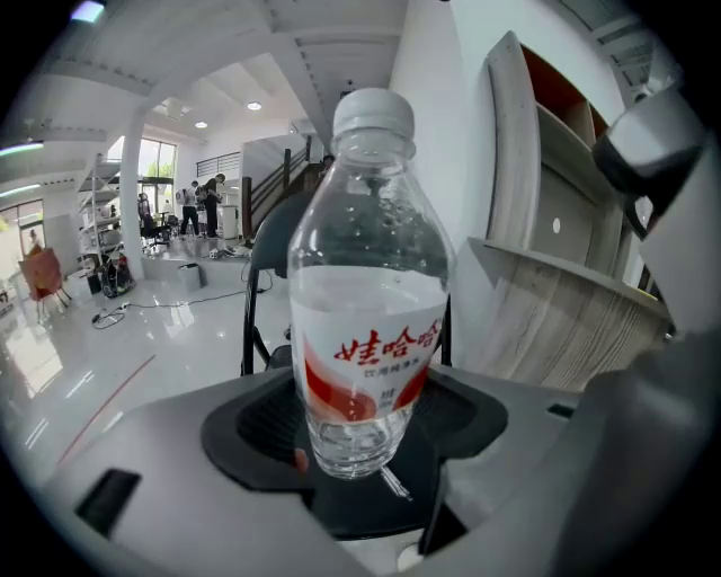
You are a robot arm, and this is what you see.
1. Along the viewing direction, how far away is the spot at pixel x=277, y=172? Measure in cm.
Approximately 354.9 cm.
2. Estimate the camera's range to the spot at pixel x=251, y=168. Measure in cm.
Close to 271.6 cm.
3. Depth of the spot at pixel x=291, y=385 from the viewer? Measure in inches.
Close to 2.8 in.
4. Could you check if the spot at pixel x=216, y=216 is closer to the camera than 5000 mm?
Yep
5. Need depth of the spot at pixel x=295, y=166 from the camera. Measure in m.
Estimated at 4.197 m.
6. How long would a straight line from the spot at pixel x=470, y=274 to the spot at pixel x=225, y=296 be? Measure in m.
Just about 1.836 m.
